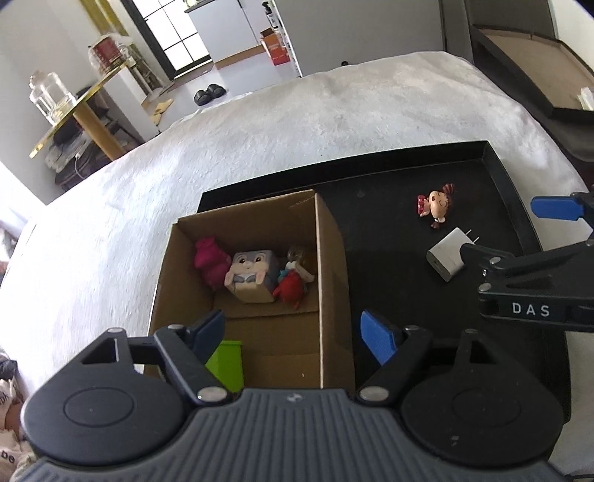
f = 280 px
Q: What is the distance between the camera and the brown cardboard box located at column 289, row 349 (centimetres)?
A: ~24.5 cm
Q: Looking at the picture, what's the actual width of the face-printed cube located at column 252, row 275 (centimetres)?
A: ~5.0 cm
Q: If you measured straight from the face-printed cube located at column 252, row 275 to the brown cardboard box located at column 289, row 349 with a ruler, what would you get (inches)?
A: ~3.0 in
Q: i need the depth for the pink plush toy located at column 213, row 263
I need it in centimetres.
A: ~26.4 cm
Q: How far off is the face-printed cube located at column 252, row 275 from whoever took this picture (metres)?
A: ~0.251 m
